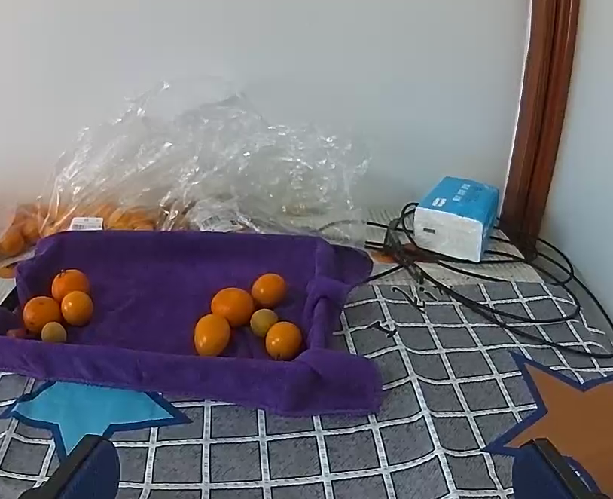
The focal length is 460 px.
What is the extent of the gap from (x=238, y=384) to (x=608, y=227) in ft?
1.621

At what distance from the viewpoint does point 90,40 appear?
547 millimetres

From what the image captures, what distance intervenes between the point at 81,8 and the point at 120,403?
51.9 cm

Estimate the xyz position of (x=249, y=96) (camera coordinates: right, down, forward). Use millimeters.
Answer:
(-78, -211, 611)

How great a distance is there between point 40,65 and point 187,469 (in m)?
0.577

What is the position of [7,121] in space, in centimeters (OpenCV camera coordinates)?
(-44.7, -20.6, 57.5)

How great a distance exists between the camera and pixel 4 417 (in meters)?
0.317

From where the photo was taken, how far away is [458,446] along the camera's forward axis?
30.8 centimetres

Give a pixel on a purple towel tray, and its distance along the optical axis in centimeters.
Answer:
(156,284), 48.7 centimeters

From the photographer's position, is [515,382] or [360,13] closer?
[515,382]

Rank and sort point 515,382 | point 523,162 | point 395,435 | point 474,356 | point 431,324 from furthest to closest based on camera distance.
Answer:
1. point 523,162
2. point 431,324
3. point 474,356
4. point 515,382
5. point 395,435

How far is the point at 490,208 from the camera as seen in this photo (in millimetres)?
570

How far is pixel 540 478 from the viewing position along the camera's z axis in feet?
0.282

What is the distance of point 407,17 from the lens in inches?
22.77

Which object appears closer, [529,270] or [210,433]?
[210,433]

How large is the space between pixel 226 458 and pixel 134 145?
1.436 feet

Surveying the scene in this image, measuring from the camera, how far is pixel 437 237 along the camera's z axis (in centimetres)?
56.1

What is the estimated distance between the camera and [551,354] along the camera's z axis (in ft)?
1.318
